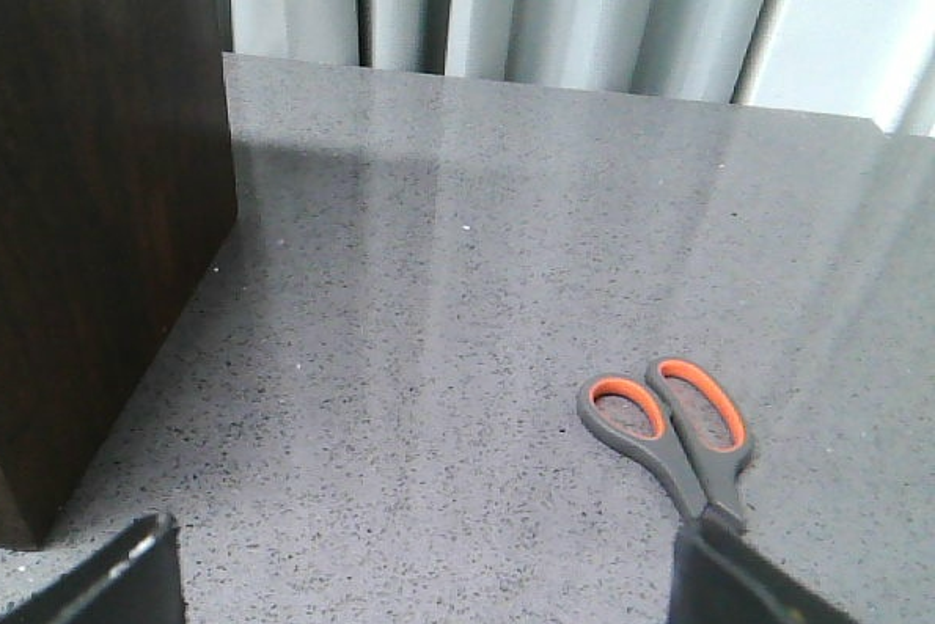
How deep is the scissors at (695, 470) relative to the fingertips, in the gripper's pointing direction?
209 millimeters

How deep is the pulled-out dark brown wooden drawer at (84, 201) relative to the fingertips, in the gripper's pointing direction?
197 millimeters

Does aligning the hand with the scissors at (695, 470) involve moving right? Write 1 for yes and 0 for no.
1

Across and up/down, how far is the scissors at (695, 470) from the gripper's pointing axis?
119 millimeters to the right, then 99 millimeters down

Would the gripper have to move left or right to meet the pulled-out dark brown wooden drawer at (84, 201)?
Left

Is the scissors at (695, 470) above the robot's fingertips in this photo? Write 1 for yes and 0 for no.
1

